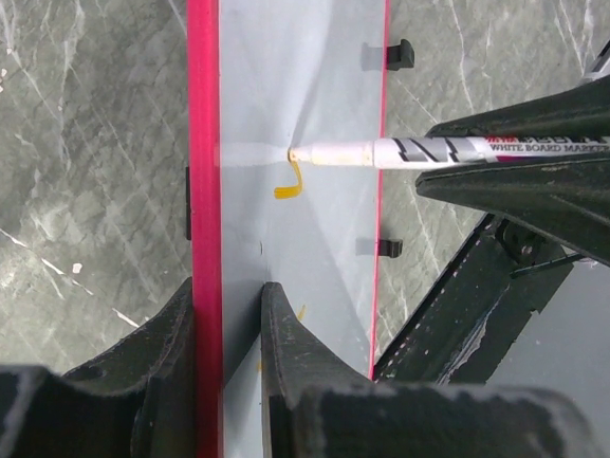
Input: Can you tell how far point (254, 333) is from the camera (inches)?
Output: Its depth is about 5.3 inches.
Input: Please report the distance between the lens and point (287, 240). Report lengths in inches.
Output: 6.4 inches.
Input: Does point (278, 39) fall at a range of less than 10 inches from the camera? Answer yes or no.
Output: Yes.
Input: Which of these is closer to the viewer: point (391, 92) or point (77, 424)?
Output: That would be point (77, 424).
Input: Need depth of point (141, 344) from the camera. Report lengths in inches.
Output: Its depth is about 3.4 inches.
Input: From the camera, how far is point (172, 202) (inches)?
Output: Close to 12.4 inches.
